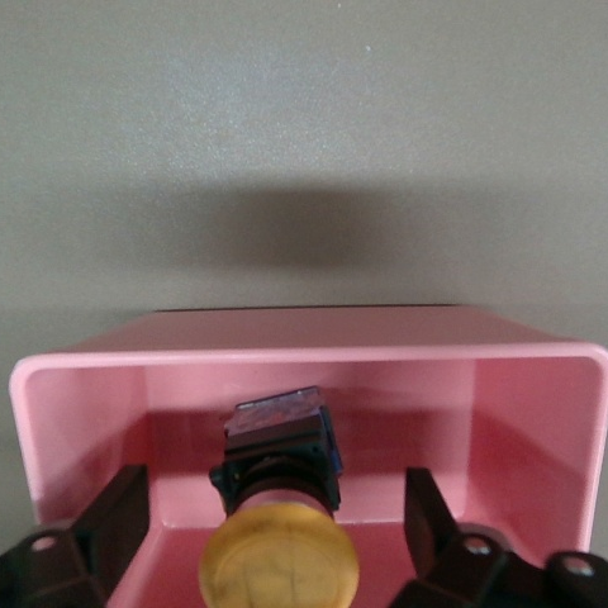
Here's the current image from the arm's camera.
Input: If I flick the pink tray at [478, 398] sideways toward whichever left-or-right border of the image is farthest, does it go left or right?
Output: Left.
Input: Does the part of the pink tray at [478, 398] lie within pixel columns 0 to width / 2?
Output: No.
